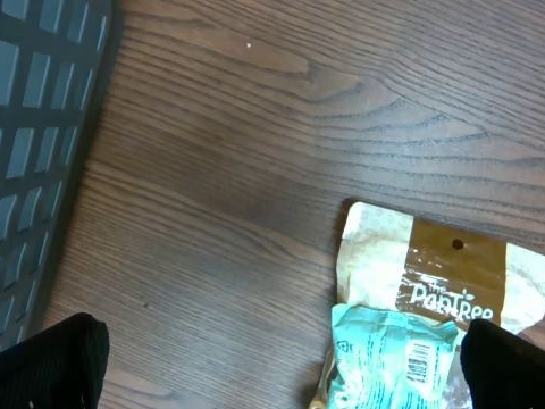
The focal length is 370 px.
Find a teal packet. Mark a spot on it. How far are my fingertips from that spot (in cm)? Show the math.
Where the fingertips would meet: at (276, 336), depth ≈ 9.5 cm
Teal packet: at (395, 350), depth ≈ 23.6 cm
Forward = object depth - fingertip depth = 23.6 - 9.5 = 14.1 cm
Right of the fingertips ≈ 7.5 cm
Down from the fingertips ≈ 5.9 cm
Straight-line distance = sqrt(forward^2 + right^2 + down^2) = sqrt(14.1^2 + 7.5^2 + 5.9^2) = 17.0 cm
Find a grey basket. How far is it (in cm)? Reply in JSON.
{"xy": [11, 67], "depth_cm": 15.1}
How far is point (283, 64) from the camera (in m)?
0.257
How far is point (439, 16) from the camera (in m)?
0.245
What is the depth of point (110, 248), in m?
0.289
